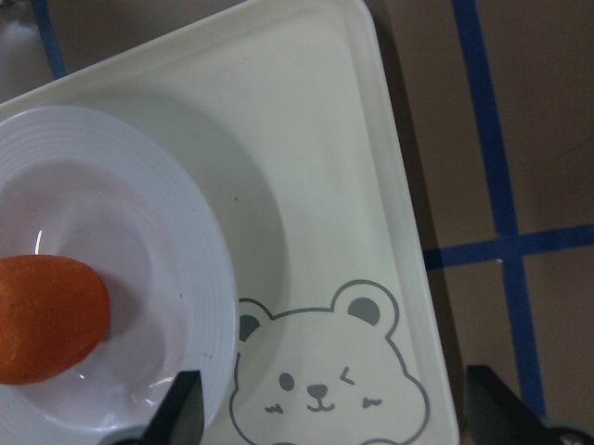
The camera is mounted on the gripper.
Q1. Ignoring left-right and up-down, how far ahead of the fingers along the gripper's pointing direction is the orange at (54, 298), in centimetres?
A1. Estimated 7.4 centimetres.

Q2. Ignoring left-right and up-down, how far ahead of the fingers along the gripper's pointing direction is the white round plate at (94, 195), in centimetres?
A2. Estimated 11.4 centimetres.

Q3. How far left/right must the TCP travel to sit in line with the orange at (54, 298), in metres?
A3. Should be 0.145 metres to the left.

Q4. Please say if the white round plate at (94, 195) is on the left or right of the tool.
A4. Looks like left.

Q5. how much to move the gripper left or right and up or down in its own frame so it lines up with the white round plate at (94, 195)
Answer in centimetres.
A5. You'd move 14.0 centimetres to the left and 6.6 centimetres up.

